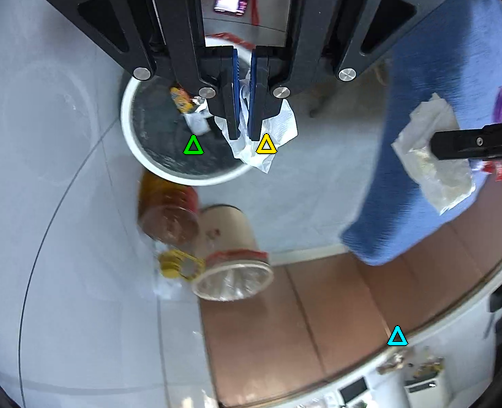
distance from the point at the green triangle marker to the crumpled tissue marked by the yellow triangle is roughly 32.9 cm
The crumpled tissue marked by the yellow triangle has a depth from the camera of 13.4 cm.
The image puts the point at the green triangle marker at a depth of 42.2 cm.
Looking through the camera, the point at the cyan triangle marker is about 73.3 cm away.
